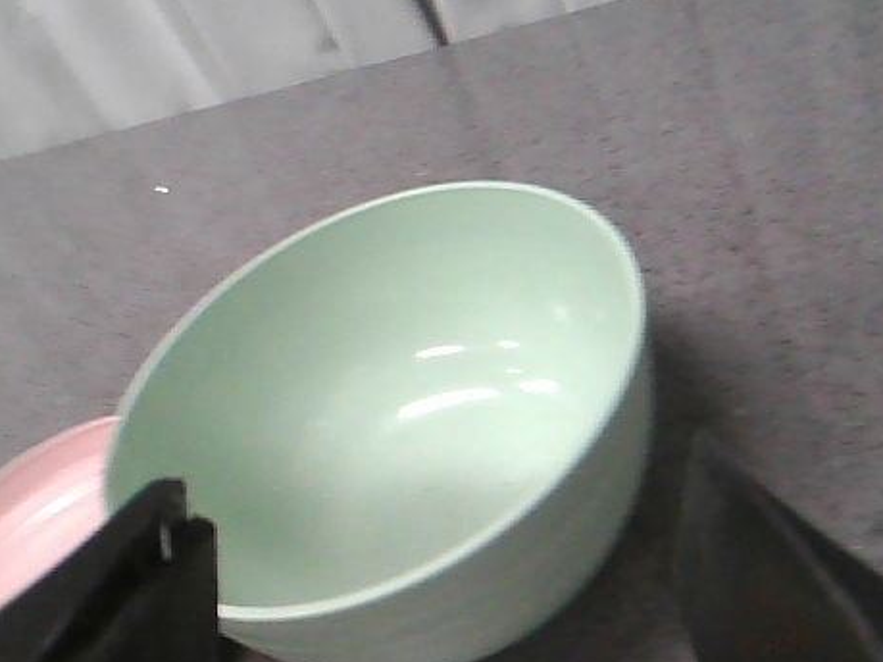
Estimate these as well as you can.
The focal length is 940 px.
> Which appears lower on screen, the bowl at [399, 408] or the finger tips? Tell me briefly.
In the picture, the finger tips appear lower than the bowl at [399, 408].
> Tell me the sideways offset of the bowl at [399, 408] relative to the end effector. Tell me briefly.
That's 0.6 inches to the left.
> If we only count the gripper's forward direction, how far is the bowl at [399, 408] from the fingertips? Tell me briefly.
About 10.5 inches.
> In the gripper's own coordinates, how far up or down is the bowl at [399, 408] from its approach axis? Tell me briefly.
Go 5.0 inches down.
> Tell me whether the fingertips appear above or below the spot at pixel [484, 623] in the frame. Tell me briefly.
In the frame, the fingertips are above the spot at pixel [484, 623].
